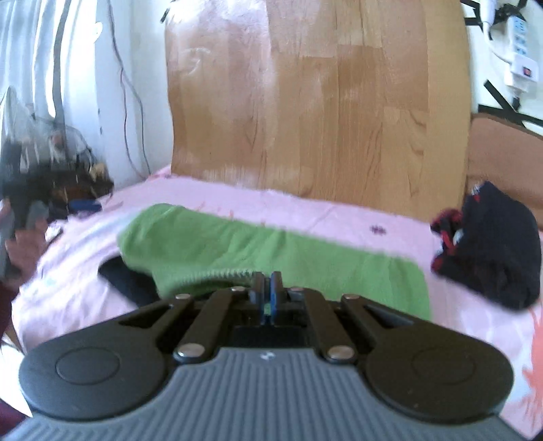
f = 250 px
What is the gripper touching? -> The gripper's tips appear to be touching a green cloth.
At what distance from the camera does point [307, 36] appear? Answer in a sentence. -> Relative to the camera, point [307, 36] sits at a depth of 0.438 meters.
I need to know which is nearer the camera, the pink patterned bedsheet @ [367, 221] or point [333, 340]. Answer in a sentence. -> In the depth comparison of the pink patterned bedsheet @ [367, 221] and point [333, 340], the closer one is point [333, 340].
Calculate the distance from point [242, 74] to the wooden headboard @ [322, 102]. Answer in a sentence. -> Taking depth into account, point [242, 74] and the wooden headboard @ [322, 102] are 0.213 meters apart.
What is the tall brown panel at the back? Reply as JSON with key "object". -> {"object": "wooden headboard"}
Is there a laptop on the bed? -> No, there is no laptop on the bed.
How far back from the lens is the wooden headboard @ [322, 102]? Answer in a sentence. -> The camera sees the wooden headboard @ [322, 102] at a depth of 0.493 meters.
